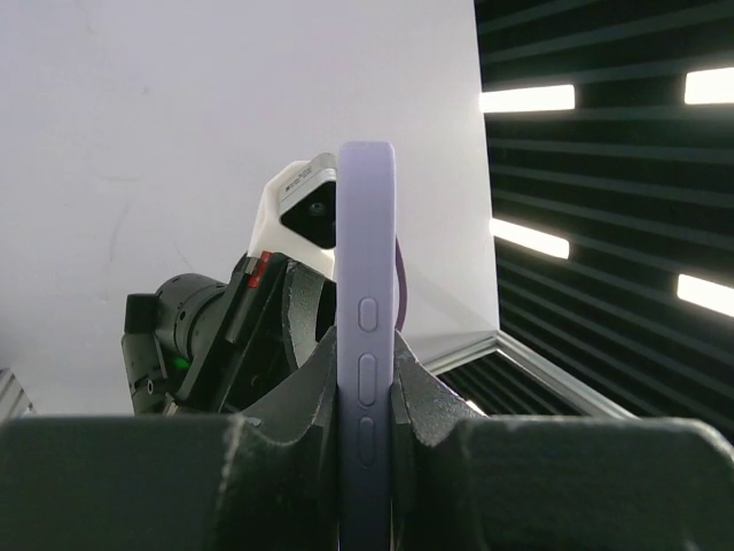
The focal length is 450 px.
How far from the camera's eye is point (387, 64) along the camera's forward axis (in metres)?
0.77

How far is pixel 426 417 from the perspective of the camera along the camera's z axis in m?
0.08

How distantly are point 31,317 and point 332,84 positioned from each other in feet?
1.98

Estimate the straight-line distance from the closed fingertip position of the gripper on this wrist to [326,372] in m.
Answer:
0.05

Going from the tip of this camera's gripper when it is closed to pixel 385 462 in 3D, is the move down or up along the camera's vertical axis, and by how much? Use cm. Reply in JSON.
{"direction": "down", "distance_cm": 1.9}

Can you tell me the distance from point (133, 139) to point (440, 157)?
20.75 inches

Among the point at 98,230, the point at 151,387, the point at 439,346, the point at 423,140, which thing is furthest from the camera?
the point at 439,346

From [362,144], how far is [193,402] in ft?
0.60

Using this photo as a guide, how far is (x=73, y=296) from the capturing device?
705 millimetres

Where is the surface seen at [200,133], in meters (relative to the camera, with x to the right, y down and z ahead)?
(-0.265, -0.233, 0.701)

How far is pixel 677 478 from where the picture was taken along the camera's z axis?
31 millimetres

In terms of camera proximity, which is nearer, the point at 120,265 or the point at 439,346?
the point at 120,265

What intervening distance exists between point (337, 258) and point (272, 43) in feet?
2.39

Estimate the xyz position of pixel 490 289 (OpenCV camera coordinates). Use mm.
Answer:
(270, 16, 1006)

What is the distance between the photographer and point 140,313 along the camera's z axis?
320 millimetres

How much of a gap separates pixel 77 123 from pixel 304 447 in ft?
2.48

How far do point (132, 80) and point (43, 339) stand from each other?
1.392 ft

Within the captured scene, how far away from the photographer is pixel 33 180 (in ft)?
2.10

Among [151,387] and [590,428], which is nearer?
[590,428]

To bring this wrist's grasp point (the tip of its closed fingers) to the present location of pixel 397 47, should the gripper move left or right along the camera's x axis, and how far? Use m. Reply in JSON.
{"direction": "right", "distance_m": 0.049}

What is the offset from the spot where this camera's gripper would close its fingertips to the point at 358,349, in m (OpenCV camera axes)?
(-0.001, -0.004, -0.059)

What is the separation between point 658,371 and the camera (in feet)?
8.34

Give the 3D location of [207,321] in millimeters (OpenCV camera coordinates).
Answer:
(-95, 23, 263)

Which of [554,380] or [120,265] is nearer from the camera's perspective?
[120,265]

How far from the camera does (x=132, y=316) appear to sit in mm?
320

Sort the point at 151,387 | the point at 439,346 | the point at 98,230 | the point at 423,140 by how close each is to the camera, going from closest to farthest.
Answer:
the point at 151,387, the point at 98,230, the point at 423,140, the point at 439,346

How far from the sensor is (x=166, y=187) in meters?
0.71
